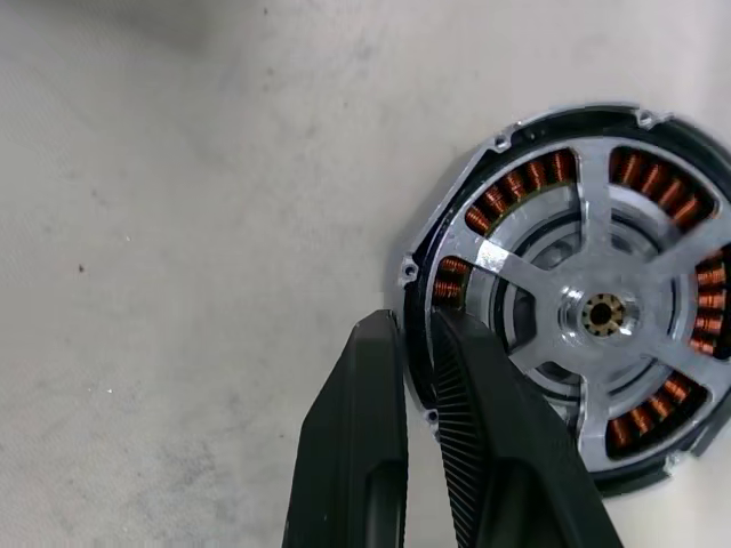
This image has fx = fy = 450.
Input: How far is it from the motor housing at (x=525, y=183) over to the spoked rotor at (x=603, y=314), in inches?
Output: 1.3
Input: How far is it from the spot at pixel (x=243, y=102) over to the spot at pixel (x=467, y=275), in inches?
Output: 2.8
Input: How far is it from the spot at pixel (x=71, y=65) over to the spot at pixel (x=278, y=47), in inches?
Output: 1.9
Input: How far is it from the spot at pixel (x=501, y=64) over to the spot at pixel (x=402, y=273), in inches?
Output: 2.8
